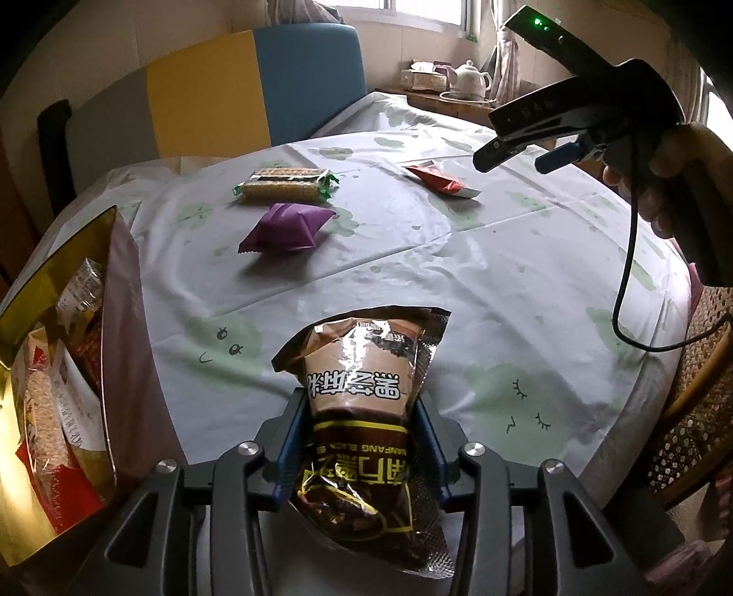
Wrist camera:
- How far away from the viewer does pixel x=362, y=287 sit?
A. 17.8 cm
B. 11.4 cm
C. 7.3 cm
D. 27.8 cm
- A
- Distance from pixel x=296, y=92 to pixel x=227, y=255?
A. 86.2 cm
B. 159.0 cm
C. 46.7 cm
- A
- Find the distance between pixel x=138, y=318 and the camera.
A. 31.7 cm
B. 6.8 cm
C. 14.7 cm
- C
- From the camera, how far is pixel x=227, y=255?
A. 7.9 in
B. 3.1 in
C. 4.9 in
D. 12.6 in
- A
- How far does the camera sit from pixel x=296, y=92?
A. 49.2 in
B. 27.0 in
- B
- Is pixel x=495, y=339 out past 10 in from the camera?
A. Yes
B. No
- B
